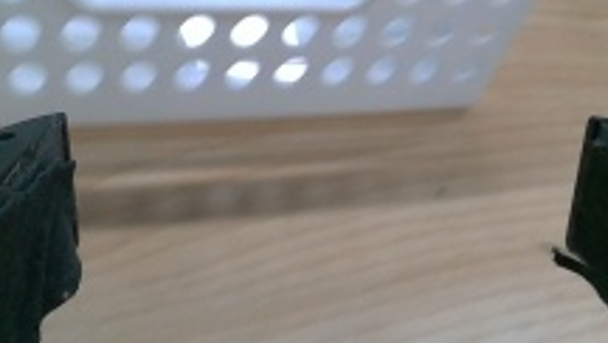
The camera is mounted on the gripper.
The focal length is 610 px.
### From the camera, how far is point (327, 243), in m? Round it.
That's 0.17 metres.

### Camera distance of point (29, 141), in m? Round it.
That's 0.08 metres.

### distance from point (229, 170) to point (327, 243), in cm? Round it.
~4 centimetres

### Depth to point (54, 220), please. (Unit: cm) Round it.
Close to 8 centimetres.

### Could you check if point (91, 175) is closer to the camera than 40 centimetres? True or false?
true

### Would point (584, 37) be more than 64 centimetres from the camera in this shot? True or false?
false

